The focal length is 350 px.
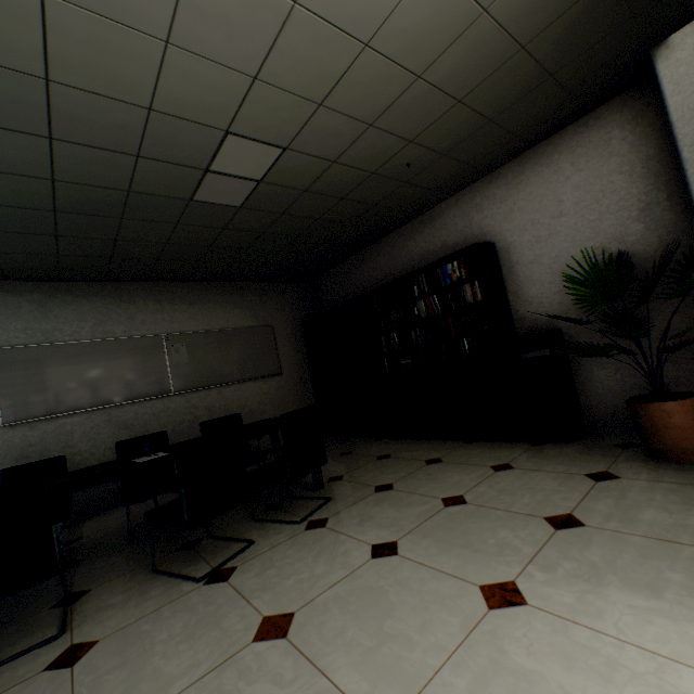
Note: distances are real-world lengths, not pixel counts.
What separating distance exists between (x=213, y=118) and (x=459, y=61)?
1.72 meters

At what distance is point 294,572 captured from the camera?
208cm

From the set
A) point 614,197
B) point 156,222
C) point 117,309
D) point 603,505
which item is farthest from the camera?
point 117,309

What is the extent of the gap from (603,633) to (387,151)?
3469 millimetres

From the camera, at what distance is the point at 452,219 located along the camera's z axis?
4426mm

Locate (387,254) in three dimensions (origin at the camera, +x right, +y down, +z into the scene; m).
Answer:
(0.62, -1.42, 5.33)

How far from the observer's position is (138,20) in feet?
5.59

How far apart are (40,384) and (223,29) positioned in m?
4.42

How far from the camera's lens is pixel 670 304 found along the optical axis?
9.72ft

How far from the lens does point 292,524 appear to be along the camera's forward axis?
9.12ft

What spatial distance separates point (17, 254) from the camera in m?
3.64

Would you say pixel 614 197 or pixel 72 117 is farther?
pixel 614 197

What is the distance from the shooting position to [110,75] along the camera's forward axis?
6.40 feet

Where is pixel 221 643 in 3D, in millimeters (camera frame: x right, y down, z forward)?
(-578, 1370, 1603)

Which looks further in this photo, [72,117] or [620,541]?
[72,117]

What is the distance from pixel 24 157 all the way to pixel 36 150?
0.13 m

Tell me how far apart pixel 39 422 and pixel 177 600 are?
347 cm

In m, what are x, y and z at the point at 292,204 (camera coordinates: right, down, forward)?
(-0.60, -1.55, 3.78)

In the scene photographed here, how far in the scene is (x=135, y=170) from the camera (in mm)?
2754

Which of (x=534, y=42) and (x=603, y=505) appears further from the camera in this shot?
(x=534, y=42)

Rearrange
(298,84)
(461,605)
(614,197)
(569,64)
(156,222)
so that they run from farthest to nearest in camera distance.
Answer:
(156,222) > (614,197) > (569,64) > (298,84) > (461,605)

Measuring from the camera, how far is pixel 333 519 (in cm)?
270

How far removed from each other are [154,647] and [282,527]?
117 cm
